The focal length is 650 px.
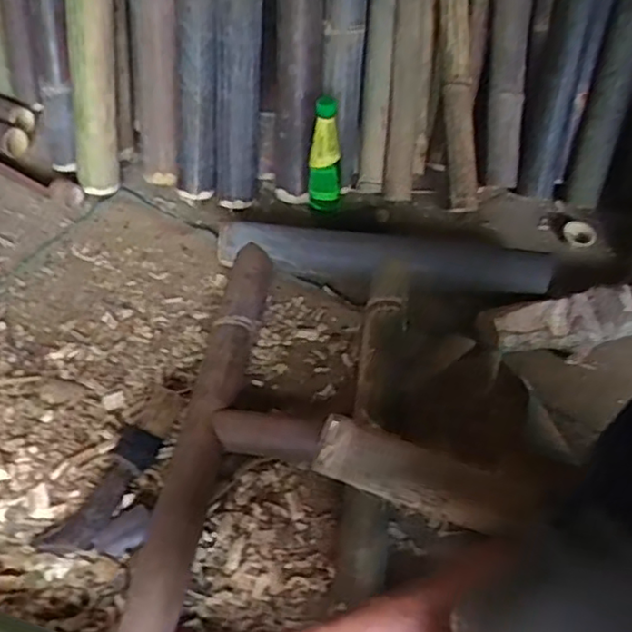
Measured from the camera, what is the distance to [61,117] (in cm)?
109.8

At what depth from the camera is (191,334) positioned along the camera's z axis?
948 millimetres

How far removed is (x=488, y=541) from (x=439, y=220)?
56.6cm

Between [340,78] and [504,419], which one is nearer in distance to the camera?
[504,419]

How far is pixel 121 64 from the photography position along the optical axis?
42.54 inches

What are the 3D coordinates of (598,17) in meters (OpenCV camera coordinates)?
(0.465, -0.491, 1.065)

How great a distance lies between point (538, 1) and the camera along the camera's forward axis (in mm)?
1060

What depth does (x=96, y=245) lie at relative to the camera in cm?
105.5

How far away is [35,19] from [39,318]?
51.6 centimetres

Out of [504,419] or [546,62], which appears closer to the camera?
[504,419]

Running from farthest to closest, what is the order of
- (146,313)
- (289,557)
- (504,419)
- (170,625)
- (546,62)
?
(546,62)
(146,313)
(504,419)
(289,557)
(170,625)

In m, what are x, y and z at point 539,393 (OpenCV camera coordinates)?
(0.298, 0.103, 0.862)

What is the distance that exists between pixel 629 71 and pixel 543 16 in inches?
6.52

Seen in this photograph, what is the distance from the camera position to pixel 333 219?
1072 mm

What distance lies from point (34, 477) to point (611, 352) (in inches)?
31.03

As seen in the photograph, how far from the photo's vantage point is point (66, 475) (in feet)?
2.62

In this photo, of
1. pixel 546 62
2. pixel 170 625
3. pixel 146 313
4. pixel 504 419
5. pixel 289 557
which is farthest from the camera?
pixel 546 62

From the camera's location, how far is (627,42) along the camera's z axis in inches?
41.15

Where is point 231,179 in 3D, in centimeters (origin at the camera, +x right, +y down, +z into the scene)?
(-14.2, -22.9, 108.6)

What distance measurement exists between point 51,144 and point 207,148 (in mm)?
298

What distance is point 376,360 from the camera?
845mm

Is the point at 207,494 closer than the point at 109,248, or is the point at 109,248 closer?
the point at 207,494

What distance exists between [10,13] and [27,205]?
1.207 ft
